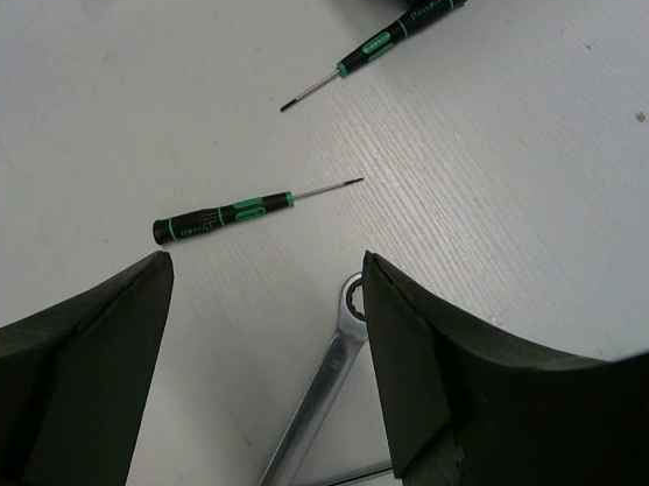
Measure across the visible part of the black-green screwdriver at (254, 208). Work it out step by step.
True size ≈ 13.5 cm
Edge pixels: (154, 233), (344, 187)
Apparent size = sqrt((344 - 154)^2 + (233 - 187)^2) = 195 px
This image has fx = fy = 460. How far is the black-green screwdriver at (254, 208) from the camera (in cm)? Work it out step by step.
Depth = focal length * true size / apparent size = 460 * 13.5 / 195 = 31.8 cm
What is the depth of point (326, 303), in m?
0.30
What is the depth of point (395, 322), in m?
0.11
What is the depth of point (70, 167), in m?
0.35
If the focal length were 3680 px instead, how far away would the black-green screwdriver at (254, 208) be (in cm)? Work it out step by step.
Depth = focal length * true size / apparent size = 3680 * 13.5 / 195 = 254.8 cm
